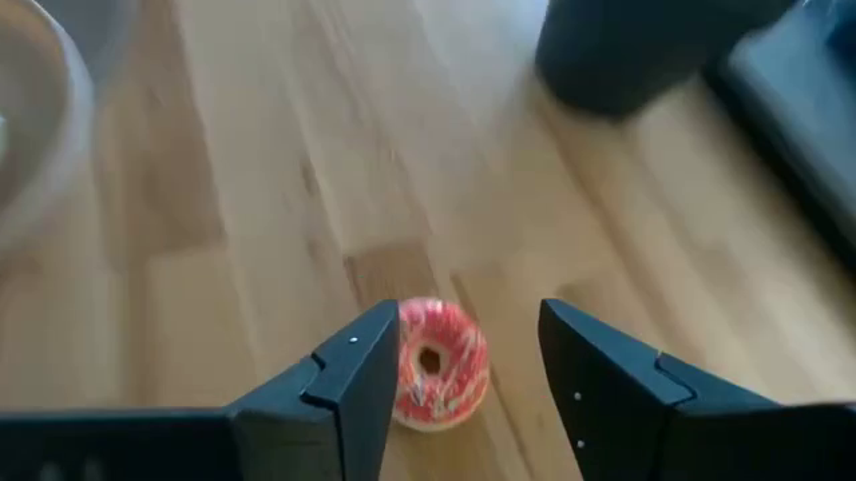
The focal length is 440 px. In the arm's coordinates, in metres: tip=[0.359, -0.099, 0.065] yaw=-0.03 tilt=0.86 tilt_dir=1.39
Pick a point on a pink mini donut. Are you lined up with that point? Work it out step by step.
Pink mini donut: pixel (444, 369)
Where the gripper would land if lowered straight down: (432, 370)
Gap right in the picture ≈ 0.005 m
Gap up in the picture ≈ 0.001 m
Picture right, in the arm's axes = (cos(yaw), sin(yaw)) = (cos(-0.03), sin(-0.03)) = (1.000, -0.030)
Picture up, in the arm's axes = (-sin(yaw), cos(yaw)) = (0.030, 1.000)
Move = gap right × picture right + gap up × picture up = 0.005 × (1.000, -0.030) + 0.001 × (0.030, 1.000) = (0.005, 0.001) m
Target = tip + move = (0.359, -0.099) + (0.005, 0.001) = (0.364, -0.098) m
Distance to move = √(0.005² + 0.001²) = 0.005 m
Lined up (within 0.02 m)? 0.005 < 0.02, so yes
